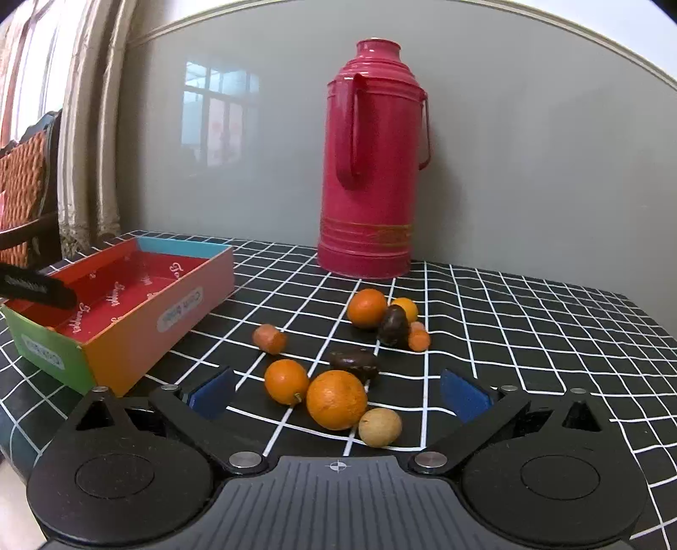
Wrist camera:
1. Tell me how far into the scene the tan round fruit at <379, 427> sits, measured from the camera.
16.7cm.
2. whether the box at <177, 313> is farther from the viewer than the tall red thermos at <370, 169>
Answer yes or no.
No.
3. please estimate depth for the black checked cloth at <528, 338>
30.3cm.
4. Please tell me the depth of the dark fruit at <354, 362> as seen from the camera.
22.2cm.
5. I want the one farther from the camera, the spot at pixel <549, 329> or the spot at pixel <287, 248>.
The spot at pixel <287, 248>.
6. What's the depth to the spot at pixel <527, 78>?
39.1cm.
7. What's the depth to the spot at pixel <369, 474>?
5.4cm.
